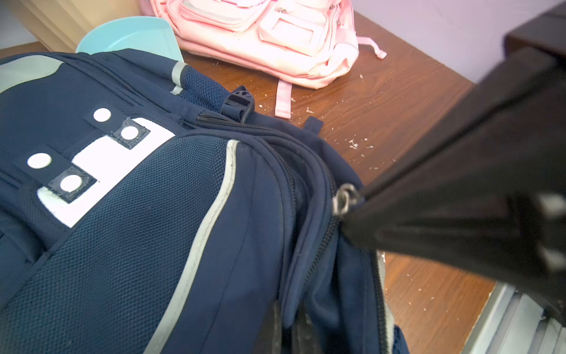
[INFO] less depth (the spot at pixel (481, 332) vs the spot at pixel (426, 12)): the spot at pixel (481, 332)
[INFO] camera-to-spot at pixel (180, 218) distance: 5 inches
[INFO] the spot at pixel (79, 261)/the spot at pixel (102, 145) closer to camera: the spot at pixel (79, 261)
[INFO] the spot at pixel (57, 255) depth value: 4 inches
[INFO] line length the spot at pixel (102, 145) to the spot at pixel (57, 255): 3 inches
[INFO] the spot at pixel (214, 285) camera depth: 4 inches
